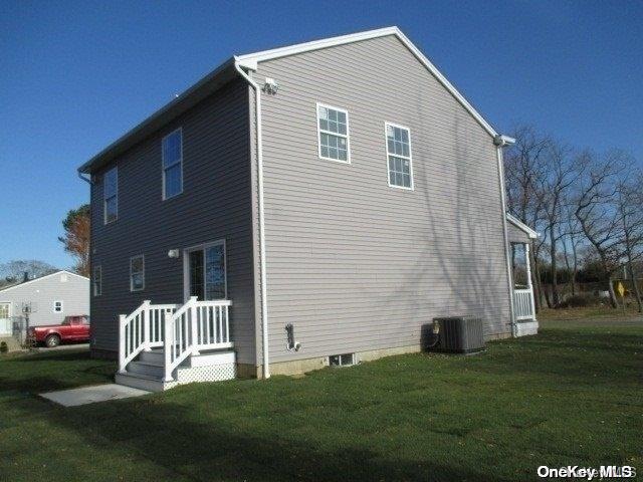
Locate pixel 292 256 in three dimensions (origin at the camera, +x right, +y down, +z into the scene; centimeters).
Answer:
(-51, 28, 982)

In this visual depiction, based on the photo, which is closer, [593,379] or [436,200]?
[593,379]

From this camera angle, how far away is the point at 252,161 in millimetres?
9594

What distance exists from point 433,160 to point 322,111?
11.7 ft

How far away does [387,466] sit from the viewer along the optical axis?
14.7 feet

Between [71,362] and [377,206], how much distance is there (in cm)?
957

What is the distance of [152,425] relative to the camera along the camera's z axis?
6.49m

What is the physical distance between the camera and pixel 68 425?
268 inches

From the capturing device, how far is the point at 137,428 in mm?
6414

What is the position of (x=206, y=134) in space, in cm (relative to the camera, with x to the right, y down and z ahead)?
(-231, -215, 1102)

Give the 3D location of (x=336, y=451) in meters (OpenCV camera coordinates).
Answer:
(0.13, 1.90, 4.95)

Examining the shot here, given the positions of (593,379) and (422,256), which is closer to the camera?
(593,379)

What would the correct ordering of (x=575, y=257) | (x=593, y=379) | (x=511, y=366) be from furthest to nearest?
(x=575, y=257)
(x=511, y=366)
(x=593, y=379)

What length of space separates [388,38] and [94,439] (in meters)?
10.4

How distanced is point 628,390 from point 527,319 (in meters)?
8.45

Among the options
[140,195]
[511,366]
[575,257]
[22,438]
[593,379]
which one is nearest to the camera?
[22,438]

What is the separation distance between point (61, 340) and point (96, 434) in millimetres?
23789

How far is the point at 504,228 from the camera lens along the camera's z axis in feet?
48.5

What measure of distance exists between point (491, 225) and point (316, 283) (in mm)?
6436

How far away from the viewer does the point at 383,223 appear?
11.6m

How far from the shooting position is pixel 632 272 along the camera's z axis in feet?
104

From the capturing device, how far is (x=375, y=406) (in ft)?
21.7
